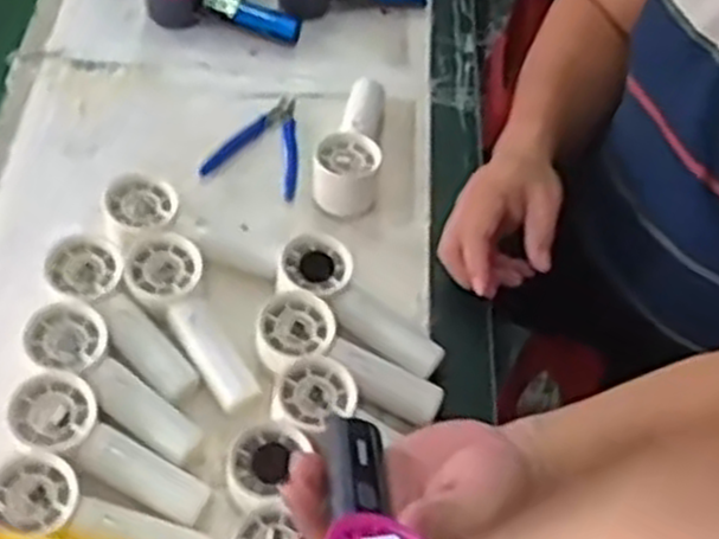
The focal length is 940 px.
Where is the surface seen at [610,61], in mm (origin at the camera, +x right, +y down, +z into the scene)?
(222, -184, 812)

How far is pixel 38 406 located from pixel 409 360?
0.269 meters

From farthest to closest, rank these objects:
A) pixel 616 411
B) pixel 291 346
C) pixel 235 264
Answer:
1. pixel 235 264
2. pixel 291 346
3. pixel 616 411

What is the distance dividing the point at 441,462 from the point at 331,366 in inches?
5.46

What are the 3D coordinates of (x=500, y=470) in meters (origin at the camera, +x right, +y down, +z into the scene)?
(0.084, 0.120, 0.556)

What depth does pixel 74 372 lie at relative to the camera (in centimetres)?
67.6

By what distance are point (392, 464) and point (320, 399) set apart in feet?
0.316

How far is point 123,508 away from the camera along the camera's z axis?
64.8cm

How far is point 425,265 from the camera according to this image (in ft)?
2.591

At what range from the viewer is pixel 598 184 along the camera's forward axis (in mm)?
829

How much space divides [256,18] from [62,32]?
18.3 centimetres

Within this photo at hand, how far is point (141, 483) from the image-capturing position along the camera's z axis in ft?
2.160

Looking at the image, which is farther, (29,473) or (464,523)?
(29,473)

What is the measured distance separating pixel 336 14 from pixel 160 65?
0.181 meters

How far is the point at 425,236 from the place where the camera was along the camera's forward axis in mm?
807

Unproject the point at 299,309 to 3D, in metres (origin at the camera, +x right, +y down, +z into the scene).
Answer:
(-0.046, 0.031, 0.718)

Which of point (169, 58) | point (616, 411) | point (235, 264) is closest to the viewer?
point (616, 411)

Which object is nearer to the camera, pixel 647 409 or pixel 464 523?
pixel 464 523

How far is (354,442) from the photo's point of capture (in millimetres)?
562

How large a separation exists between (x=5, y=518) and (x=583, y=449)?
1.238 ft

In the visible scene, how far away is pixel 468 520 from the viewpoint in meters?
0.534

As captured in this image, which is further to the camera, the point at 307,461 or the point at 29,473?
the point at 29,473

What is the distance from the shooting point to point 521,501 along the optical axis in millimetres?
538
